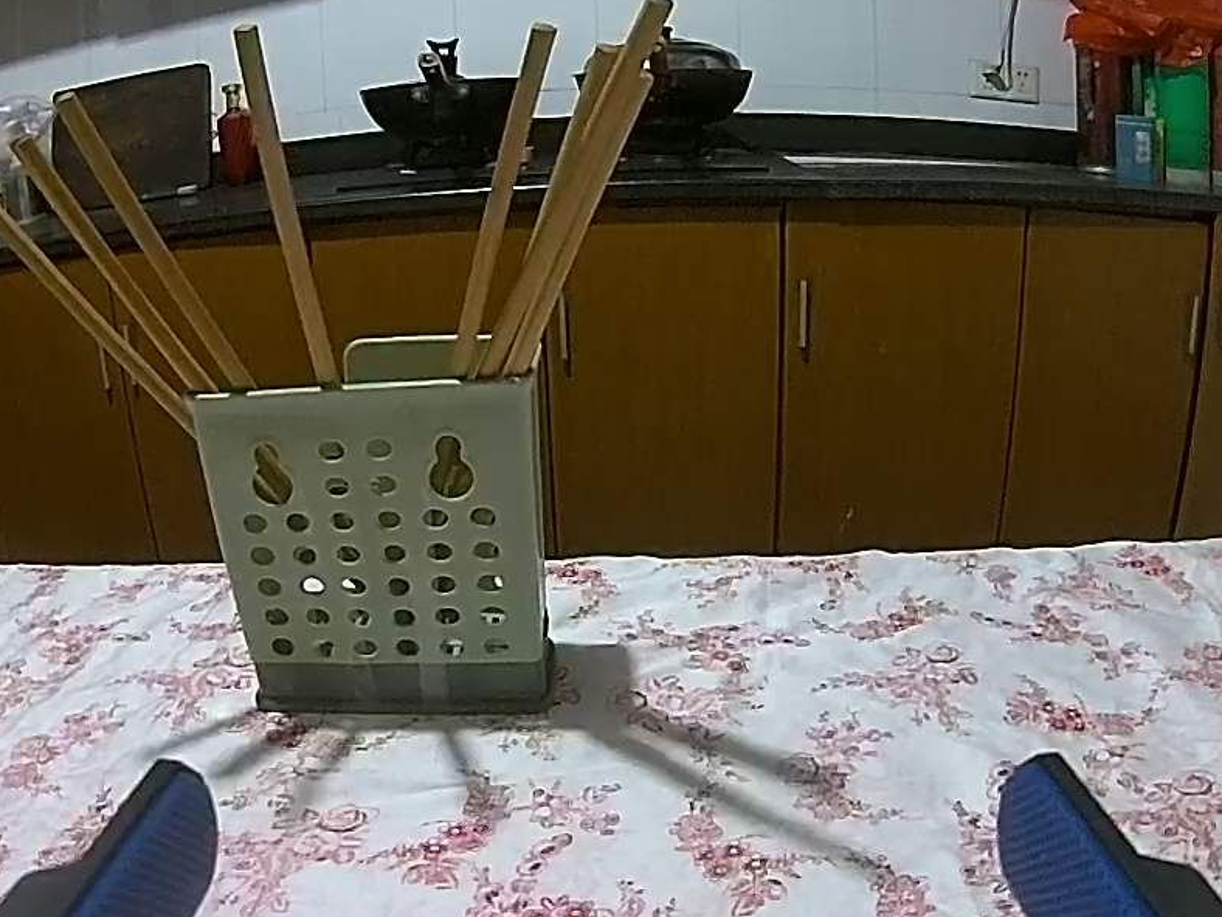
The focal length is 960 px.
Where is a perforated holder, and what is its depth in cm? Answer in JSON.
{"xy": [379, 512], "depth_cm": 35.5}
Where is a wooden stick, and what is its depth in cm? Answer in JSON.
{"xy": [76, 120], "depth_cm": 25.0}
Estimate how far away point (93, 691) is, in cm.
40.1
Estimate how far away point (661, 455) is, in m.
1.60
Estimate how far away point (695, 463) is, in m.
1.60
